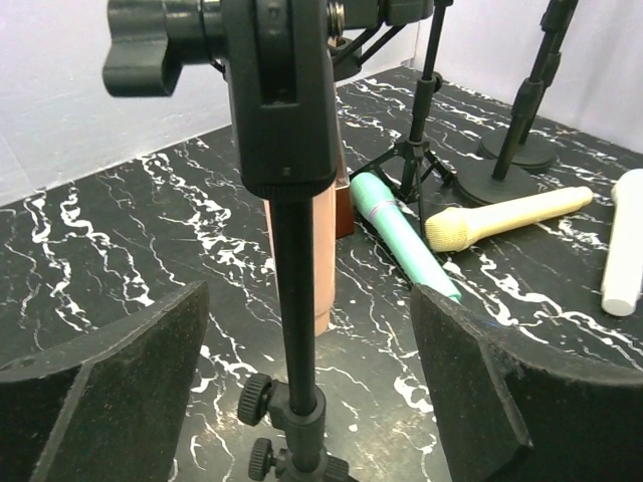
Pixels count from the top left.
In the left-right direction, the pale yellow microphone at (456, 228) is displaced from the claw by 0.154 m right.
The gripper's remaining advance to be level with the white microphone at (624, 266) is 0.157 m.
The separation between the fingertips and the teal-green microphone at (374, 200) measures 0.328 m.
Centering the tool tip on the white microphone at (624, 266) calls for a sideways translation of 0.319 m right.
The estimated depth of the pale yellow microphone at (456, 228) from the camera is 0.420 m.
